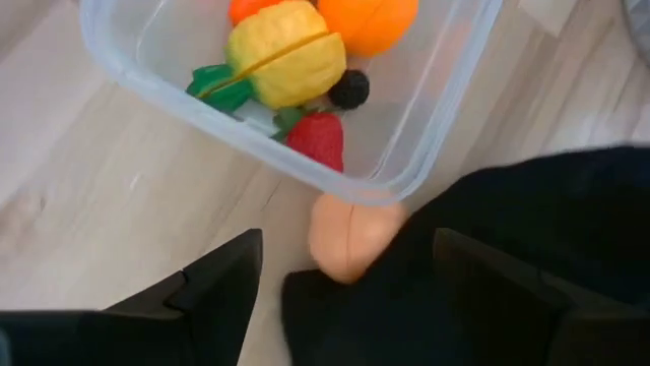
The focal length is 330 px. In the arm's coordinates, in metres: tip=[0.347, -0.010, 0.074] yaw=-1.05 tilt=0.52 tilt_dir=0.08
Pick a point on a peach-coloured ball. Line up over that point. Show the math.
Peach-coloured ball: pixel (346, 239)
Where the gripper would land: (320, 235)
Gap right in the image ≈ 0.010 m
Gap up in the image ≈ -0.001 m
Image right, in the arm's axes = (cos(yaw), sin(yaw)) = (cos(-1.05), sin(-1.05)) = (0.498, -0.867)
Image up, in the arm's axes = (-sin(yaw), cos(yaw)) = (0.867, 0.498)
Move = gap right × image right + gap up × image up = 0.010 × (0.498, -0.867) + (-0.001) × (0.867, 0.498) = (0.004, -0.009) m
New position = tip + move = (0.347, -0.010) + (0.004, -0.009) = (0.351, -0.019) m
Length of the move = √(0.004² + (-0.009)²) = 0.010 m
Lined up before moving (within 0.02 m)? 0.010 < 0.02, so yes
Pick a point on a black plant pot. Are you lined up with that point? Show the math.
Black plant pot: pixel (528, 244)
Where the gripper would land: (320, 235)
Gap right in the image ≈ 0.080 m
Gap up in the image ≈ -0.003 m
Image right, in the arm's axes = (cos(yaw), sin(yaw)) = (cos(-1.05), sin(-1.05)) = (0.498, -0.867)
Image up, in the arm's axes = (-sin(yaw), cos(yaw)) = (0.867, 0.498)
Move = gap right × image right + gap up × image up = 0.080 × (0.498, -0.867) + (-0.003) × (0.867, 0.498) = (0.037, -0.071) m
New position = tip + move = (0.347, -0.010) + (0.037, -0.071) = (0.384, -0.081) m
Length of the move = √(0.037² + (-0.071)²) = 0.080 m
Lined up (within 0.02 m)? 0.080 ≥ 0.02, so no
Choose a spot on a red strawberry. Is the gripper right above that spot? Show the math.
Red strawberry: pixel (317, 137)
Where the gripper would land: (320, 235)
Gap right in the image ≈ -0.001 m
Gap up in the image ≈ 0.049 m
Image right, in the arm's axes = (cos(yaw), sin(yaw)) = (cos(-1.05), sin(-1.05)) = (0.498, -0.867)
Image up, in the arm's axes = (-sin(yaw), cos(yaw)) = (0.867, 0.498)
Move = gap right × image right + gap up × image up = -0.001 × (0.498, -0.867) + 0.049 × (0.867, 0.498) = (0.042, 0.025) m
New position = tip + move = (0.347, -0.010) + (0.042, 0.025) = (0.389, 0.015) m
Length of the move = √(0.042² + 0.025²) = 0.049 m
Lined up (within 0.02 m)? 0.049 ≥ 0.02, so no
